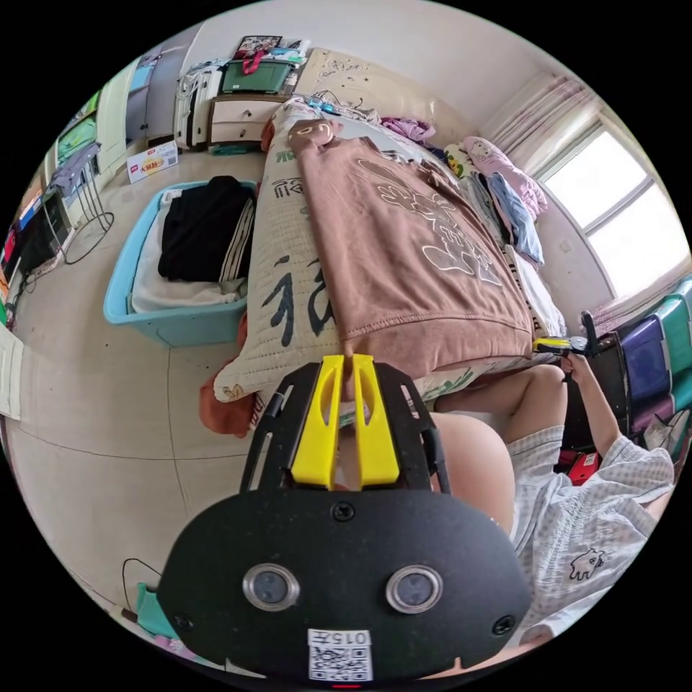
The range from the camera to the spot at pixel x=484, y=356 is 31 centimetres.
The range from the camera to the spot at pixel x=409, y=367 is 22 centimetres.
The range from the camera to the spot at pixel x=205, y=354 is 59 centimetres.
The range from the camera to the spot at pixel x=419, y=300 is 24 centimetres.
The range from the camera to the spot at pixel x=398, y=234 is 29 centimetres.
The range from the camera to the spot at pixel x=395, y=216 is 32 centimetres.
